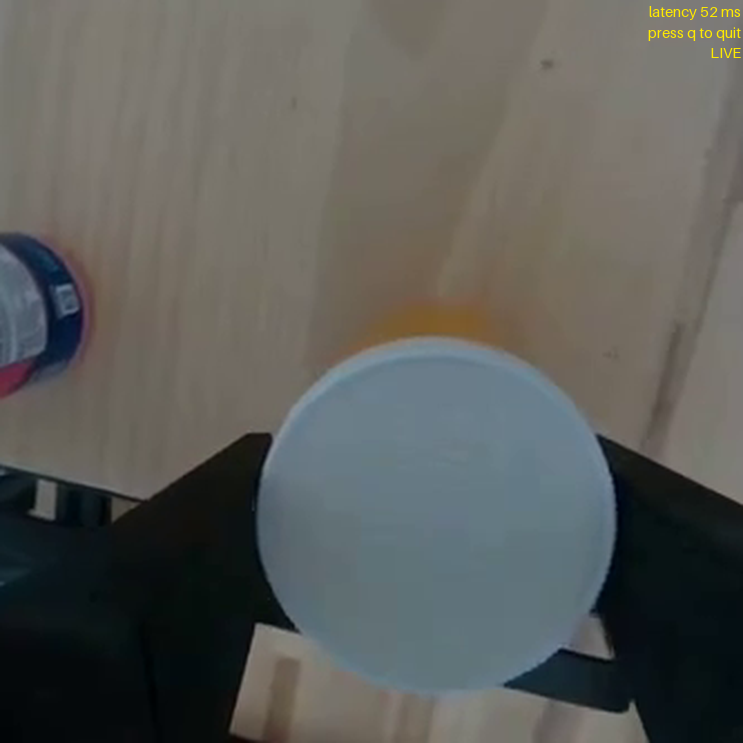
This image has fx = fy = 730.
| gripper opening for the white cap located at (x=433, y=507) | 4.4 centimeters. |
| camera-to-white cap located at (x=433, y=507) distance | 8.6 centimeters. |
